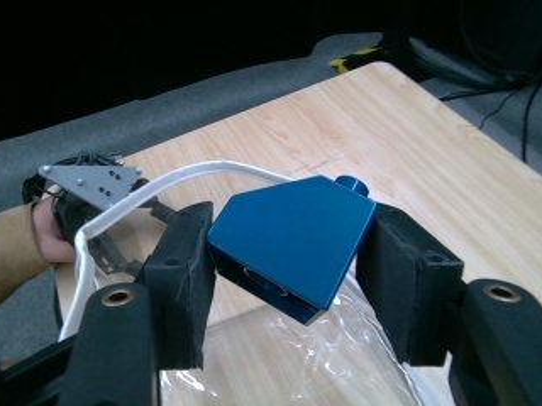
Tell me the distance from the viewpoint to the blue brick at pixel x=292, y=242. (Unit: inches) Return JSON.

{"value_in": 3.5}

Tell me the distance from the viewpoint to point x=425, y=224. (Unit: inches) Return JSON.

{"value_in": 17.6}

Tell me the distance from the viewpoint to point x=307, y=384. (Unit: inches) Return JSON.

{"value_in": 13.6}

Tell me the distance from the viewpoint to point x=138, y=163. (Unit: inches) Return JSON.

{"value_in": 20.6}

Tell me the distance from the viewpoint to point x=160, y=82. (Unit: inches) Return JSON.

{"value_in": 57.1}

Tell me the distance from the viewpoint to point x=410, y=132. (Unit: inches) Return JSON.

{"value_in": 21.3}

